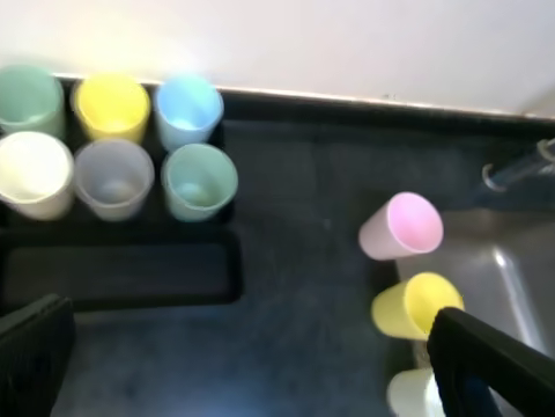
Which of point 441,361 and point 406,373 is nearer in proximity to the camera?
point 441,361

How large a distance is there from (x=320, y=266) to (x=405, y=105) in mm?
281

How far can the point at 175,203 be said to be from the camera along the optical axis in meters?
0.389

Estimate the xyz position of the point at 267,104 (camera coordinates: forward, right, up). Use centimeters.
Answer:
(51.4, -1.5, 14.1)

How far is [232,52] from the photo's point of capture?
0.425 metres

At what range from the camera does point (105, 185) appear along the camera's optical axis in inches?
15.30

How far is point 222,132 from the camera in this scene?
520 mm

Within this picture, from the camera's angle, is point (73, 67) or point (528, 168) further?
point (528, 168)

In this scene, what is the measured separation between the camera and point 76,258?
39.5cm

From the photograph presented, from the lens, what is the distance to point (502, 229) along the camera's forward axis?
2.160 ft

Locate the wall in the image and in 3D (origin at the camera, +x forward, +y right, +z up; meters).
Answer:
(333, 41), at (0.443, 0.063, 0.193)

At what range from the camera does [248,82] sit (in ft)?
1.557

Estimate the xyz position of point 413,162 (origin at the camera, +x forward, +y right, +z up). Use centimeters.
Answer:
(64.6, 22.1, 7.5)

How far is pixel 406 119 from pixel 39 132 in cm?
51.5

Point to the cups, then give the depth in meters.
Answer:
(111,180), 0.392 meters

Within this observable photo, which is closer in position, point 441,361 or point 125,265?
point 441,361

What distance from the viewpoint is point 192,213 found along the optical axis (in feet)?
1.313

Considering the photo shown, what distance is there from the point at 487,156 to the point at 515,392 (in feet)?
2.433

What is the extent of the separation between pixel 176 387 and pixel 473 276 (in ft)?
1.501
